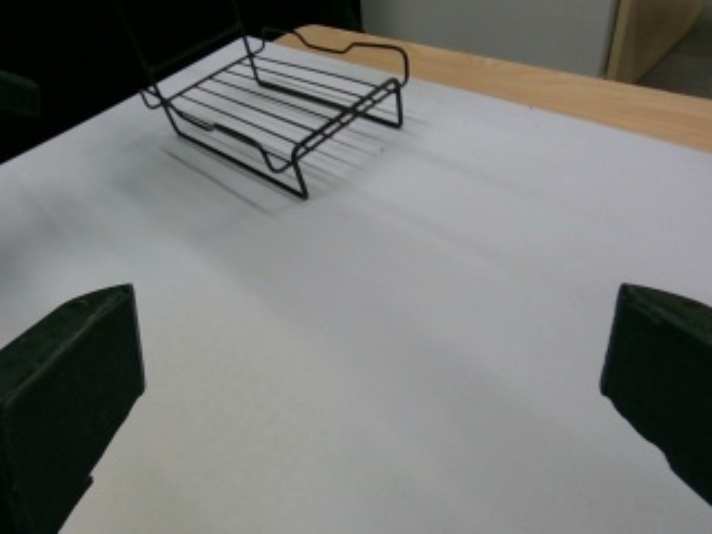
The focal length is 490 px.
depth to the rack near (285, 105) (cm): 46.4
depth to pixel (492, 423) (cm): 21.4
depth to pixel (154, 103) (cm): 53.0
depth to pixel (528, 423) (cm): 21.2
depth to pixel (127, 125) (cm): 50.0
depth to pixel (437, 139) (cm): 37.6
